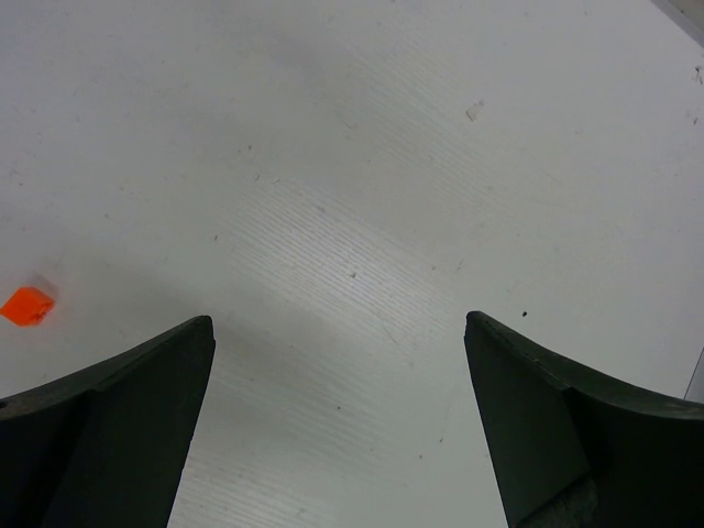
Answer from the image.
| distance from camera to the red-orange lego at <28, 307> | 21.9 centimeters. |
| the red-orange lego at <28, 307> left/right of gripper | Left. |
